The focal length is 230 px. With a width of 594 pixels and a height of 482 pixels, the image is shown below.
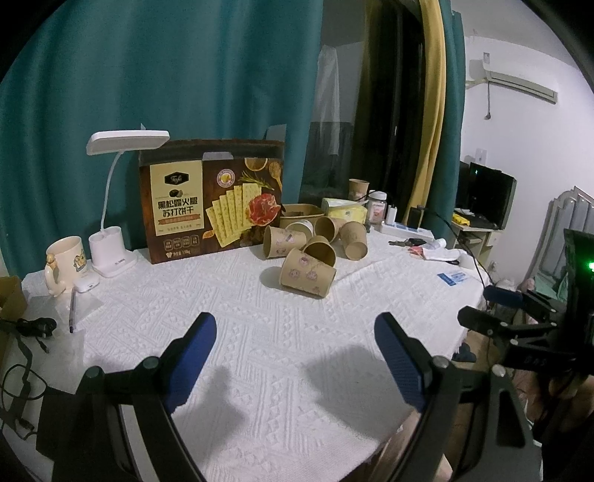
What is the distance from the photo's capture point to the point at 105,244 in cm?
36.6

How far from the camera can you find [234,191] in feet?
1.56

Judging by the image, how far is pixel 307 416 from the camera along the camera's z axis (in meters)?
0.20

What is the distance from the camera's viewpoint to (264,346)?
289 millimetres

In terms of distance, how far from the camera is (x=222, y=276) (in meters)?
0.43

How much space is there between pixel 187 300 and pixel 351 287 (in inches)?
11.92

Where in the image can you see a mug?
[65,263]

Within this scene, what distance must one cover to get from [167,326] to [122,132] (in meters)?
0.30

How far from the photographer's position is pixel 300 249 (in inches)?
19.82

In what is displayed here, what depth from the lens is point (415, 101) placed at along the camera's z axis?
92.6 centimetres

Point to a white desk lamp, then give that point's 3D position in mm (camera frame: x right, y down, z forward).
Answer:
(107, 247), at (-400, -13, 371)

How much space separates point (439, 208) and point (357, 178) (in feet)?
1.76

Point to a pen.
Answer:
[72,312]

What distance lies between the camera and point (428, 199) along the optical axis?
1.05 meters

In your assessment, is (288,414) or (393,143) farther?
(393,143)

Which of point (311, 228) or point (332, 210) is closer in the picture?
point (311, 228)

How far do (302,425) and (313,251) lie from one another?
0.35 meters

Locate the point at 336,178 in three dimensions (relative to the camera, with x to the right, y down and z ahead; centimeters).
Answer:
(28.2, -49.8, 144.4)

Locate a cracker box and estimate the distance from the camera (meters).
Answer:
[214,200], 0.456 meters

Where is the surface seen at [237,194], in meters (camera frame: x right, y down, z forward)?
(-0.123, -0.130, 0.481)

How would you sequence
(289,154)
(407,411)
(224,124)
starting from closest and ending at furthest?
(407,411) < (224,124) < (289,154)
